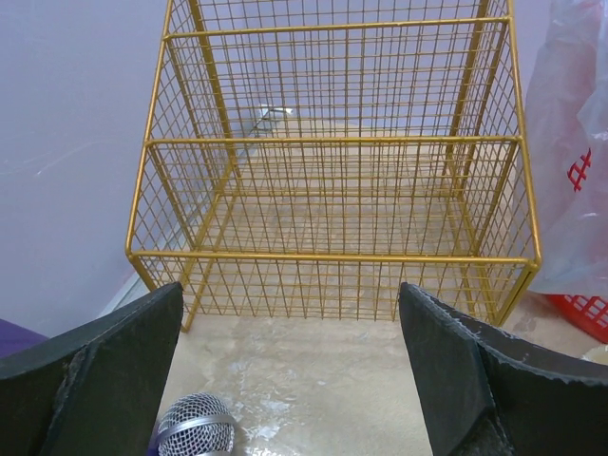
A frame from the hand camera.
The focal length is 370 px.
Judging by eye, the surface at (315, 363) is 30.3 centimetres from the camera.
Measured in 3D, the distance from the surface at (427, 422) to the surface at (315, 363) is 19.7 centimetres.
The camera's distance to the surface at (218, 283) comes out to 36.6 centimetres.
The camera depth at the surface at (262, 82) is 60.1 centimetres.
